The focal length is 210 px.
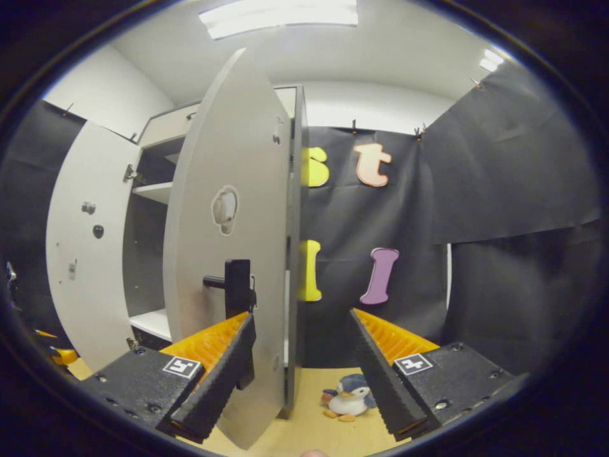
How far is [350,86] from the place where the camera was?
49.65 inches

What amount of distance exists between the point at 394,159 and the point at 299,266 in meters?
0.820

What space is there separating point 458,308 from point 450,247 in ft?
1.034

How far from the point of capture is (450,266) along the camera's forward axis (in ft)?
2.392

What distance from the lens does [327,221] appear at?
82.7cm

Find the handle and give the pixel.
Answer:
(236, 289)

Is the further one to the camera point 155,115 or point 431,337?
point 431,337

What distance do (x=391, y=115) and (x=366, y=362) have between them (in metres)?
1.496

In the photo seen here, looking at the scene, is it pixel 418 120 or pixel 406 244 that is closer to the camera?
pixel 406 244

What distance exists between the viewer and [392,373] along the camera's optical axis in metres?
0.061

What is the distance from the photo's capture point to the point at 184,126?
421mm

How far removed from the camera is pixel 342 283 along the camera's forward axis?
2.587 ft

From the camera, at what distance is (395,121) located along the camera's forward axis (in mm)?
1020

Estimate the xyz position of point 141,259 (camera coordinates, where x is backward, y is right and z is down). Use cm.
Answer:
(-45.7, -49.1, 10.6)

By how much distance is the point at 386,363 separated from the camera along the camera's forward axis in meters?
0.070

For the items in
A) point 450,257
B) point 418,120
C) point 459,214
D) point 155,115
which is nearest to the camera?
point 155,115

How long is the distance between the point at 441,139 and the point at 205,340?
1039mm

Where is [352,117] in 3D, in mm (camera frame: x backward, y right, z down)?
(-1000, 289, -745)
